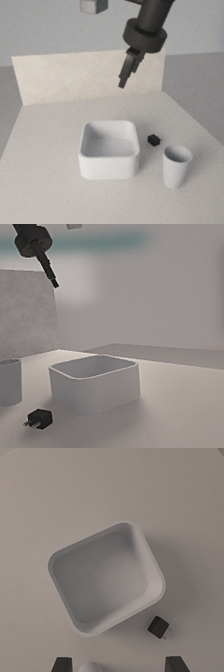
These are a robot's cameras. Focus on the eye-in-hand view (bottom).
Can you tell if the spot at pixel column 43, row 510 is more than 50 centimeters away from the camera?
No
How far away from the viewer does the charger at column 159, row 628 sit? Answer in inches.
16.1 inches
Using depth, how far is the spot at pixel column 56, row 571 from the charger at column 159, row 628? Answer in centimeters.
24.9 centimeters
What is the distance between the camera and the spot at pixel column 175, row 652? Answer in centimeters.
43.8 centimeters
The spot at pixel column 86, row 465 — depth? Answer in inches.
17.4 inches
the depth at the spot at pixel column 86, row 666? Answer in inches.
14.9 inches
